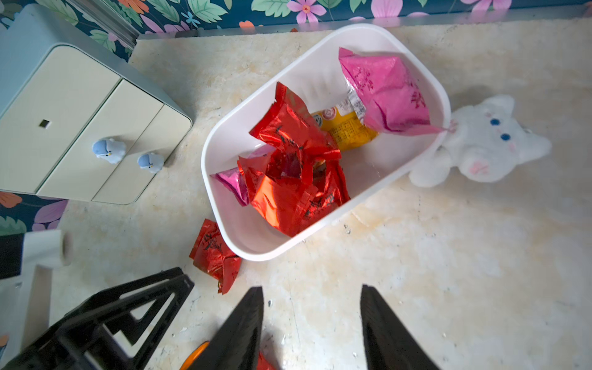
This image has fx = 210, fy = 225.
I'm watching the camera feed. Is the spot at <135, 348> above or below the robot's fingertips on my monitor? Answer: Below
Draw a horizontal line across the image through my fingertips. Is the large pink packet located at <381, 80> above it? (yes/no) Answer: Yes
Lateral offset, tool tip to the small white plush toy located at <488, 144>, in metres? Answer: Right by 0.16m
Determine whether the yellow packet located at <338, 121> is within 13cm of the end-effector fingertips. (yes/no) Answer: No
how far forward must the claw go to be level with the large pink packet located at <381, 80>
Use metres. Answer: 0.14m
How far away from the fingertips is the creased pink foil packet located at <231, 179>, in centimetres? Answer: 16cm
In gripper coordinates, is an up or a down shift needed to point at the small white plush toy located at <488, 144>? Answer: Up
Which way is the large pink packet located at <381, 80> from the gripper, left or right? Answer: Right
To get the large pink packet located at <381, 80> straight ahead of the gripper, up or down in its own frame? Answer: Up
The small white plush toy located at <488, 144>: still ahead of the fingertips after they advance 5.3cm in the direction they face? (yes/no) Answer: Yes
